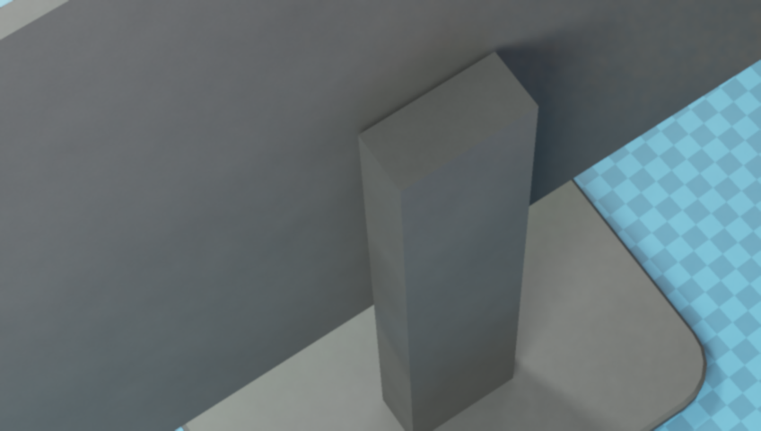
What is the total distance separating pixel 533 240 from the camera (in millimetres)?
919

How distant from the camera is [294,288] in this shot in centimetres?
72.2

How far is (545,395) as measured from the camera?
0.887 m

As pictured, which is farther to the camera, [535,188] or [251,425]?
[251,425]

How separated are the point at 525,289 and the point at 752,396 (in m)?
0.115

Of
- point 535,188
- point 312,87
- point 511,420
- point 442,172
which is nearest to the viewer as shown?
point 312,87

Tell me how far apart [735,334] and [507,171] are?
10.62 inches

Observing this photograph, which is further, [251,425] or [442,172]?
[251,425]

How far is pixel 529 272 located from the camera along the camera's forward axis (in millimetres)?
912

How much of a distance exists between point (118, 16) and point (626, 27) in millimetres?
261

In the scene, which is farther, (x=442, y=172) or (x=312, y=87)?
(x=442, y=172)

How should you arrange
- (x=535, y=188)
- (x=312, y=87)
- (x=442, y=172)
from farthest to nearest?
(x=535, y=188) → (x=442, y=172) → (x=312, y=87)

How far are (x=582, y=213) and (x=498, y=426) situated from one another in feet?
0.371

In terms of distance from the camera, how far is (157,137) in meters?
0.566

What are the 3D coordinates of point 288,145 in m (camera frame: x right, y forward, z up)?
(-0.029, 0.622, 0.022)

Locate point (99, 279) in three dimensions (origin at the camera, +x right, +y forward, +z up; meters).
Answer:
(-0.089, 0.618, -0.020)

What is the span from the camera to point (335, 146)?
0.643 m

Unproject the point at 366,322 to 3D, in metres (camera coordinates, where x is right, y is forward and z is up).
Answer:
(-0.006, 0.904, -0.050)

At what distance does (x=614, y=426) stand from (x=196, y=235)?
309 mm

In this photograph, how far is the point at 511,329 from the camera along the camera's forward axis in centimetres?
82.8

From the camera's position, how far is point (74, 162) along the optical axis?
21.60 inches

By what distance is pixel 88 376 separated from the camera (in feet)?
2.213

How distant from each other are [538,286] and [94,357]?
299mm
